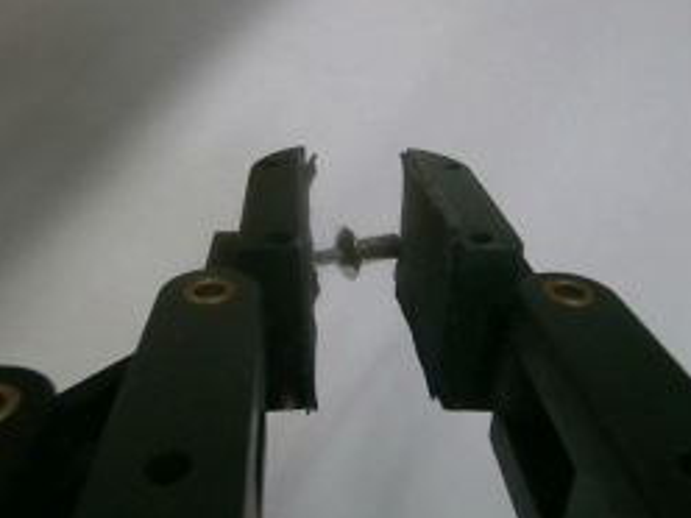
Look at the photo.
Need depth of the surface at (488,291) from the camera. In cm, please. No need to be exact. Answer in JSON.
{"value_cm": 9}
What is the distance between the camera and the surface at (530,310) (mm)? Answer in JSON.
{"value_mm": 79}
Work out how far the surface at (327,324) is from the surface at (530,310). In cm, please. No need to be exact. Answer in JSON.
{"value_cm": 10}
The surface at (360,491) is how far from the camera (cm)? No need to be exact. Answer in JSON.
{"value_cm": 16}
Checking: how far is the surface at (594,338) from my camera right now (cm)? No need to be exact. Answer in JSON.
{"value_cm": 7}
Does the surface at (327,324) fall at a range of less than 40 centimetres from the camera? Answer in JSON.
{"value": true}
